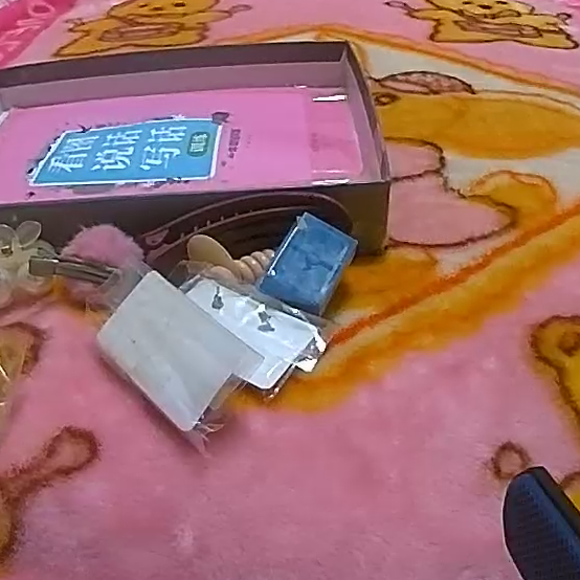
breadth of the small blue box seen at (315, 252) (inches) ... 1.2
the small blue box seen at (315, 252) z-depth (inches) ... 11.3
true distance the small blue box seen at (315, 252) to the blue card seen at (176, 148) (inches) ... 6.8
